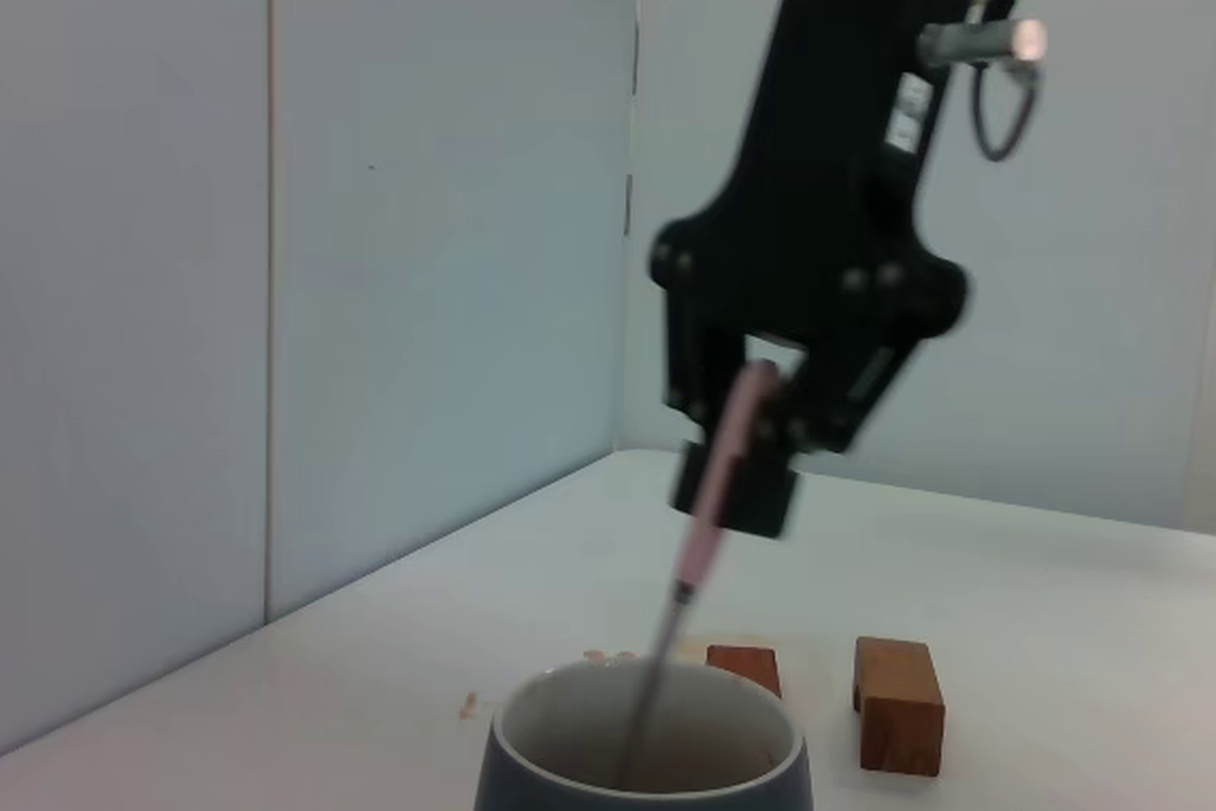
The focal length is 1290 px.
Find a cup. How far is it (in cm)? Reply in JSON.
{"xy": [644, 807], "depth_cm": 29.1}
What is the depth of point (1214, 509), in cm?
241.2
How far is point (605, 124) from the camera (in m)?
0.924
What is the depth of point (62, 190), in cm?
48.0
